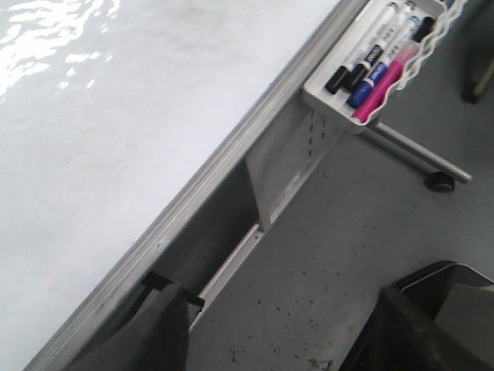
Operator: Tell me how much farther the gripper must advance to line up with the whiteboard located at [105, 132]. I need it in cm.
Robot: 14.9cm.
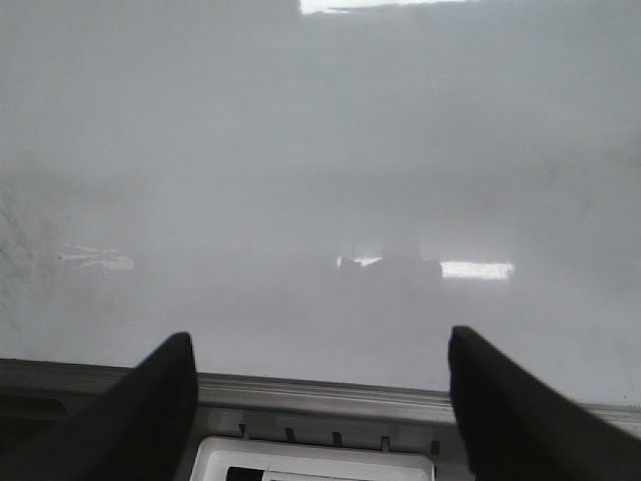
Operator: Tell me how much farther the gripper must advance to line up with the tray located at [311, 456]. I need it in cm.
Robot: 22.3cm.
